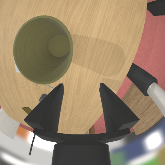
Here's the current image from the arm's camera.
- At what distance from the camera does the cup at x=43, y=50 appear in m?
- approx. 0.129 m
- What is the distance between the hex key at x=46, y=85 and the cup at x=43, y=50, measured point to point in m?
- approx. 0.114 m
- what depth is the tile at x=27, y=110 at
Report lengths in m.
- approx. 0.288 m
